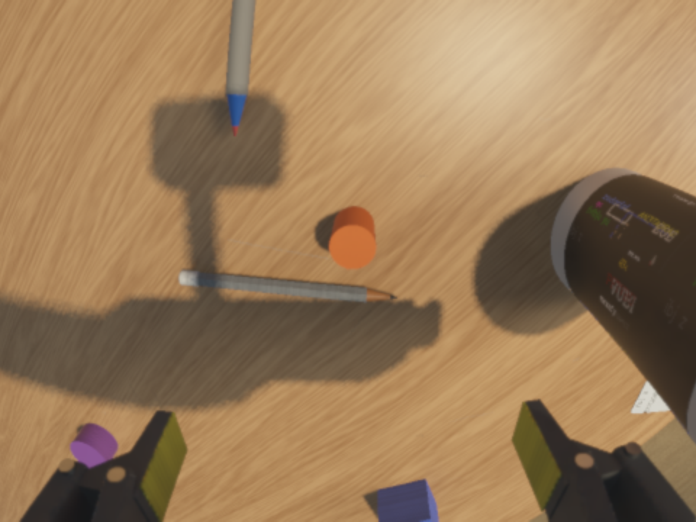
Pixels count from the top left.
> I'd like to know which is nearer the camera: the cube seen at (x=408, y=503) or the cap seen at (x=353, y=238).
The cap.
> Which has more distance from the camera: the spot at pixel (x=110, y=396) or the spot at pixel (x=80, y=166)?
The spot at pixel (x=110, y=396).
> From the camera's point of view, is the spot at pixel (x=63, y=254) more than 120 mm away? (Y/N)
Y.
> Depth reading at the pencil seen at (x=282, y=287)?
184 mm.
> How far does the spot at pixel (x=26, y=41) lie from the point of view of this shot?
146 mm.
